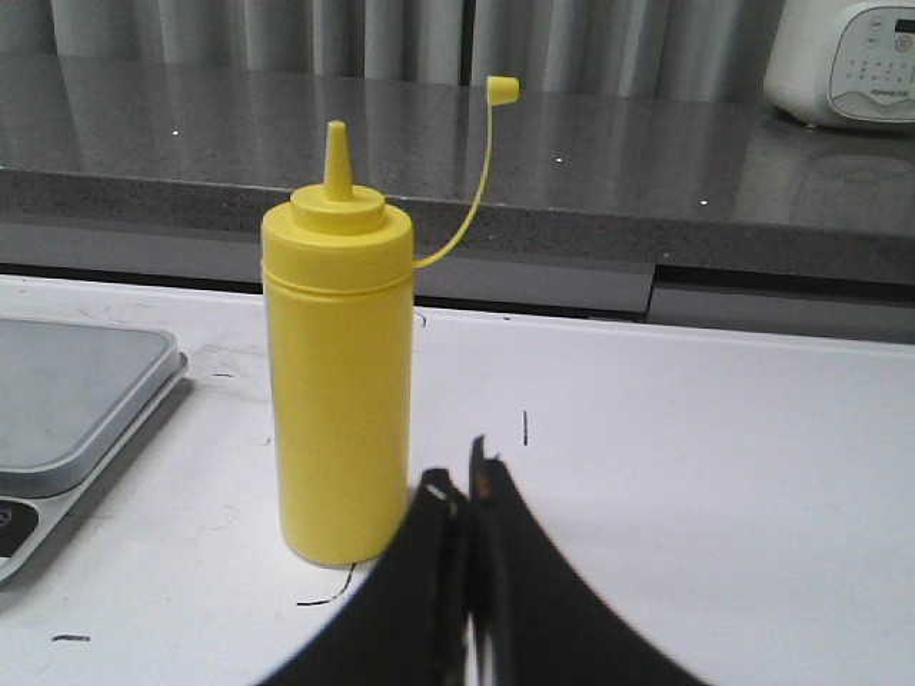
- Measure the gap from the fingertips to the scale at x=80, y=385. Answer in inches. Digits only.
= 13.8
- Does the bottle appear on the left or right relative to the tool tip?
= left
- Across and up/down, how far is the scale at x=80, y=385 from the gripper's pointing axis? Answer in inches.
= 8.4 to the left, 3.9 down
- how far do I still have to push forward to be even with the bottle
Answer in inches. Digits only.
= 6.3
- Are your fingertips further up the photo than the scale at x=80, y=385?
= no
